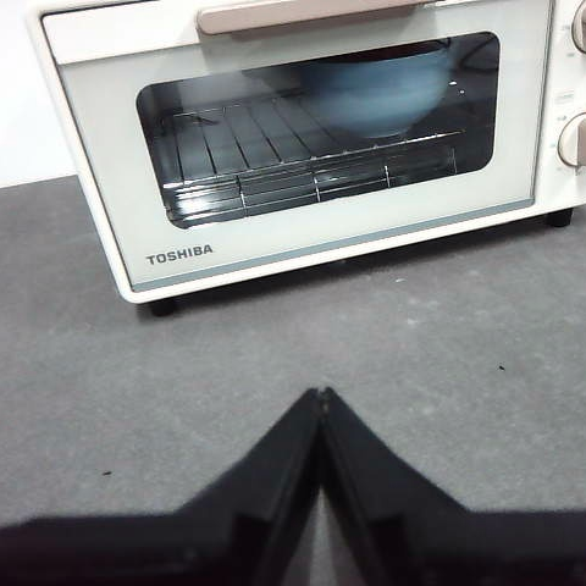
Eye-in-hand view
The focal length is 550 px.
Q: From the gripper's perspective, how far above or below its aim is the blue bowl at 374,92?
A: 7 cm up
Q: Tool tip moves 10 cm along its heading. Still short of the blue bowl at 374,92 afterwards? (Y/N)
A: Y
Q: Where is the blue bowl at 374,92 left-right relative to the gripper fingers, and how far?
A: 3 cm right
